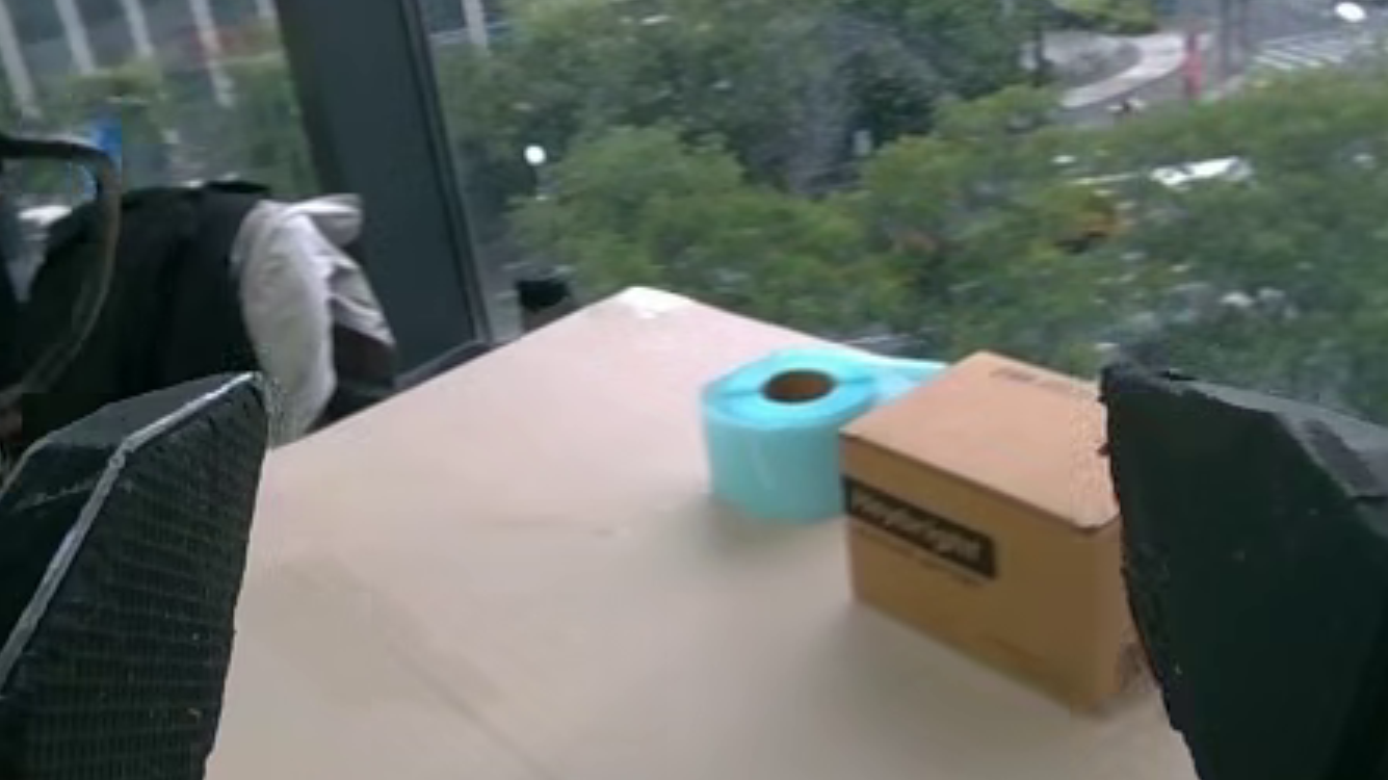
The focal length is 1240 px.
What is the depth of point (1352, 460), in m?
0.07
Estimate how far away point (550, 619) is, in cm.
58.7
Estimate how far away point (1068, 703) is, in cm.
46.2
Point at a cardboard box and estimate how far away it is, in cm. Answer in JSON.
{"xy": [990, 522], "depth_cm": 46.6}
